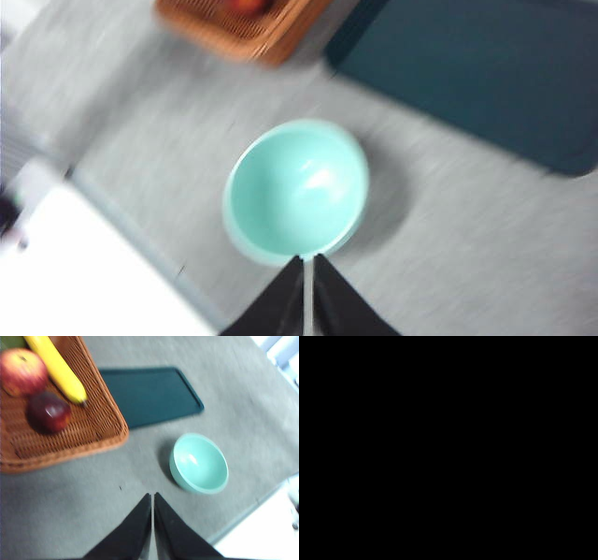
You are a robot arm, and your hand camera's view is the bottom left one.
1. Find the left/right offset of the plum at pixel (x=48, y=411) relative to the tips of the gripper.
left 14.9cm
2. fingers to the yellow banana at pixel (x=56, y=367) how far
33.8cm
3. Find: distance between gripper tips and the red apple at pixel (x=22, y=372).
30.1cm
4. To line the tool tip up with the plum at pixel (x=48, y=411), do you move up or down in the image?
up
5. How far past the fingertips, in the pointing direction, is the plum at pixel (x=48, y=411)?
19.8cm
